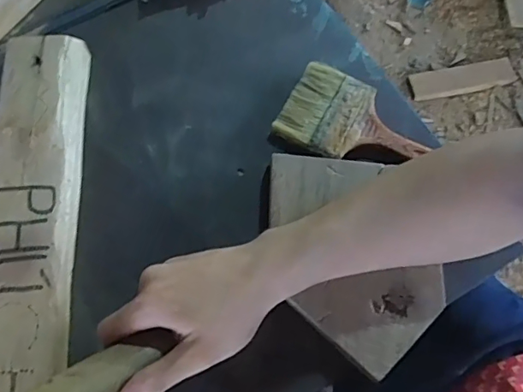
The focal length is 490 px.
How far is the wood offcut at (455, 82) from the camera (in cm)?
140.7
